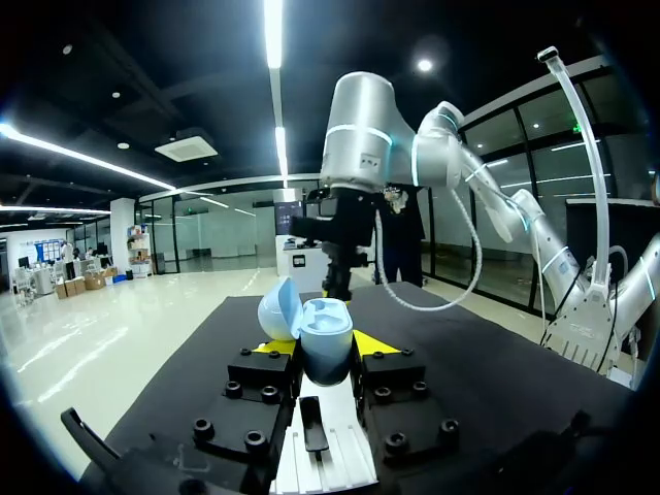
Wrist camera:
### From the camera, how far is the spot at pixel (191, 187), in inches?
173.4 in.

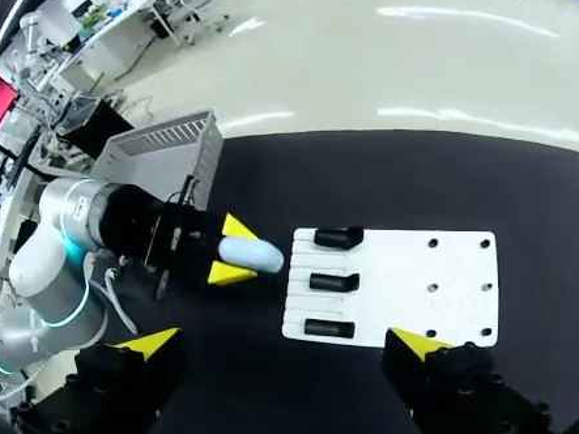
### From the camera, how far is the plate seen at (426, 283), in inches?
12.7 in.

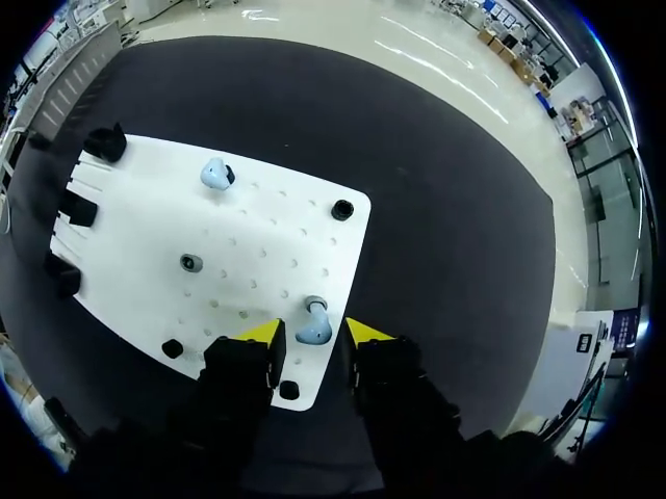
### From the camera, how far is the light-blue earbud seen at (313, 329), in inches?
3.9 in.

